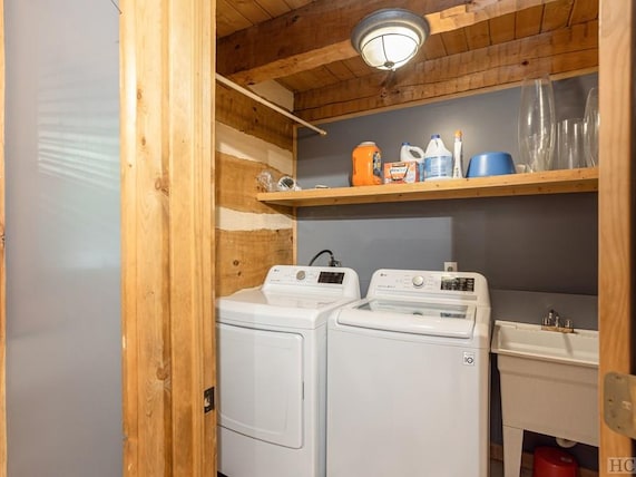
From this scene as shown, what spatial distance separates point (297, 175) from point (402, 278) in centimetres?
116

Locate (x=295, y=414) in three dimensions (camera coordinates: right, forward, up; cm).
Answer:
(-10, 146, -79)

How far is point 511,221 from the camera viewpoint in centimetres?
183

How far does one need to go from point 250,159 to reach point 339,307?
1.14m

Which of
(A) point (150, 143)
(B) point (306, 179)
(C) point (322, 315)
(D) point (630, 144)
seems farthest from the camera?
(B) point (306, 179)

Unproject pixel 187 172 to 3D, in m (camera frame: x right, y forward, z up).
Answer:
(-0.30, 0.75, 0.15)

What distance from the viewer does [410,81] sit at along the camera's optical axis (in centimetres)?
210

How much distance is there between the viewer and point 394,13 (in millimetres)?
1310

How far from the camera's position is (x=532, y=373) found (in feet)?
4.27

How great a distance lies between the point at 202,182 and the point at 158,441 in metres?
0.60

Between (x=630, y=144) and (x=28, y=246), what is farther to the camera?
(x=28, y=246)

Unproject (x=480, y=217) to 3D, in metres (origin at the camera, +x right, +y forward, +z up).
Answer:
(0.96, 1.91, 0.12)

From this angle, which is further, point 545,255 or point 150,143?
point 545,255

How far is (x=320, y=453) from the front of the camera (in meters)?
1.49

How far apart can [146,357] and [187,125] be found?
1.73ft

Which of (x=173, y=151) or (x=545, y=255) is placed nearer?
(x=173, y=151)

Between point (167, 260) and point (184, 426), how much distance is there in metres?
0.38

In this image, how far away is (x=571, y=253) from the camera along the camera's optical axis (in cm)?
169

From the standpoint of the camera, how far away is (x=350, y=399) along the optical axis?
4.71 ft

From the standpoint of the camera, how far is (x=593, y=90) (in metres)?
1.50

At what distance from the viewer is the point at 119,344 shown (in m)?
0.76

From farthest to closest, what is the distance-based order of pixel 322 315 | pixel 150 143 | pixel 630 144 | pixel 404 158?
pixel 404 158
pixel 322 315
pixel 150 143
pixel 630 144

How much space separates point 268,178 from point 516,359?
1.74 meters
